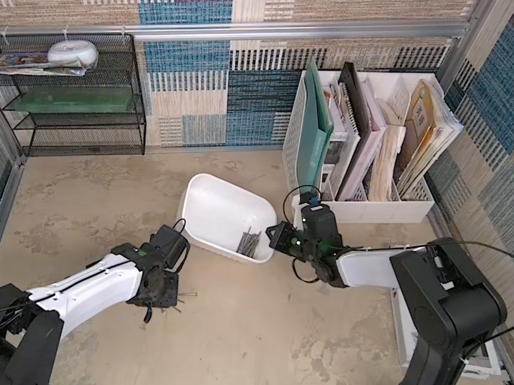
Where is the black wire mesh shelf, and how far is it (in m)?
(60, 95), 1.089 m
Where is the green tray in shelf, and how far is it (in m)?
(77, 101), 0.963 m
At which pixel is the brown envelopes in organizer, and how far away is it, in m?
(432, 128), 0.908 m
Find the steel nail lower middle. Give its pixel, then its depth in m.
(195, 332), 0.901 m
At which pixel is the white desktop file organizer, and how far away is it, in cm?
(360, 148), 86.9 cm
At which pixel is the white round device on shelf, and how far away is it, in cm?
(66, 51), 91.1 cm
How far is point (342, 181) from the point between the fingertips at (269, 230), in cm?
20.8
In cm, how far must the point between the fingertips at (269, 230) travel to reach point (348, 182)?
21.5
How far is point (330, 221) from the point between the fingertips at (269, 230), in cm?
23.6
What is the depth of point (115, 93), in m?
1.08
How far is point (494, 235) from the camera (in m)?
0.93
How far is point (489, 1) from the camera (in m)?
0.90
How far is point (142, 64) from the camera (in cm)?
104.7
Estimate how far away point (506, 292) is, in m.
0.90
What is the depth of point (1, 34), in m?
0.93
